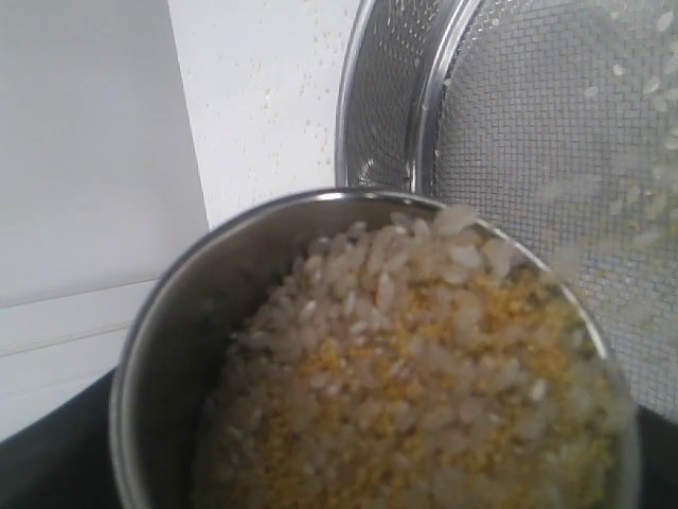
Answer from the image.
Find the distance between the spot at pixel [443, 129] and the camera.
8.7 in.
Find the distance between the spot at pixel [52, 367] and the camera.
30.0 in.
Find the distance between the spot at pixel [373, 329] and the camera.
3.6 in.
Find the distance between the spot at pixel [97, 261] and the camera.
32.2 in.
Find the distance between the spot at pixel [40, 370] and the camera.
29.7 in.
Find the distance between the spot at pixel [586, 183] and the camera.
7.0 in.
